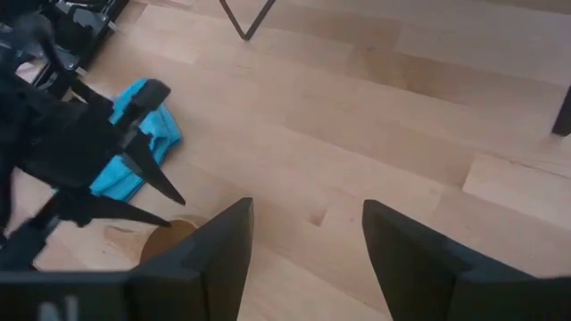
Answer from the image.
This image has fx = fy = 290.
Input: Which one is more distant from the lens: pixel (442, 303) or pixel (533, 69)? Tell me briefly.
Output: For pixel (442, 303) versus pixel (533, 69), the deeper object is pixel (533, 69).
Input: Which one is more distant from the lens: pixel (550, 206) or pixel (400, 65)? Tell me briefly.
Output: For pixel (550, 206) versus pixel (400, 65), the deeper object is pixel (400, 65).
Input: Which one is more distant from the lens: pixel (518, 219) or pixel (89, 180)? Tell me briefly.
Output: For pixel (518, 219) versus pixel (89, 180), the deeper object is pixel (518, 219).
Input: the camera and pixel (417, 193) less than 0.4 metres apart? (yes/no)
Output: yes
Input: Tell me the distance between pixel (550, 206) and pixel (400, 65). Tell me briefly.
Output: Going straight from pixel (550, 206) to pixel (400, 65) covers 0.208 metres.
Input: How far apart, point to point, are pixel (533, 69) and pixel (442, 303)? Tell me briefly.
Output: In the real scene, pixel (533, 69) and pixel (442, 303) are separated by 0.356 metres, point to point.
